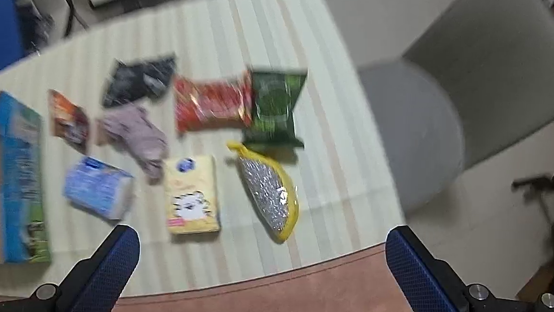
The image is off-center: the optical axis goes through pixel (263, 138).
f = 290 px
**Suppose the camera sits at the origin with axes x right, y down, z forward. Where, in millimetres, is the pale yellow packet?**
(-93, 44, 343)

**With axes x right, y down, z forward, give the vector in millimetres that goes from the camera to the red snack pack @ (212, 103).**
(-69, -48, 375)

